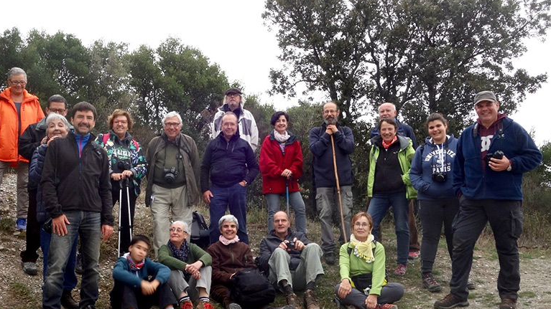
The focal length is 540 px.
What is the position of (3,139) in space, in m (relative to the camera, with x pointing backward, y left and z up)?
(-6.62, 3.39, 0.19)

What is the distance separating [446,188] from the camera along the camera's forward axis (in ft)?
20.5

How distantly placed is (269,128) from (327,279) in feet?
46.5

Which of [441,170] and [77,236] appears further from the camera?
[441,170]

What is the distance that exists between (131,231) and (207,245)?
3.72ft

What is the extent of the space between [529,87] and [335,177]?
39.5 ft

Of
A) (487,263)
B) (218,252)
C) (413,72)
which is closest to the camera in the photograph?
(218,252)

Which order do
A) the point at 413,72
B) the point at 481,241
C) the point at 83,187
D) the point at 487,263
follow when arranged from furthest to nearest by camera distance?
the point at 413,72 > the point at 481,241 > the point at 487,263 > the point at 83,187

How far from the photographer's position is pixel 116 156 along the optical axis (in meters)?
6.38

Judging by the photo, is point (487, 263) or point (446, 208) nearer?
point (446, 208)

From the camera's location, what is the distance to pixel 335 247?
7.60m

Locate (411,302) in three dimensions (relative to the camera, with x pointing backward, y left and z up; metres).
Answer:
(-6.09, -1.52, -1.66)

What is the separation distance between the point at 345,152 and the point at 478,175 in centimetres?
213

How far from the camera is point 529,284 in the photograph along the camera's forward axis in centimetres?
686

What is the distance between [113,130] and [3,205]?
2671mm

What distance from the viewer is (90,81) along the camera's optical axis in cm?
2378

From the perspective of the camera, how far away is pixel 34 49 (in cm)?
2234

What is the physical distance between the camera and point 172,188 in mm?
6618

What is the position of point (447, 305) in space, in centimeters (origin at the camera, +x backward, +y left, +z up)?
(-583, -182, -160)

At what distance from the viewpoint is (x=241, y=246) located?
20.4 ft

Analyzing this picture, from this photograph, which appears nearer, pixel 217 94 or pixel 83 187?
pixel 83 187

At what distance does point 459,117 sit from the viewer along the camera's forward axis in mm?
15826

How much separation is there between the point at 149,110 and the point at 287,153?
741 inches
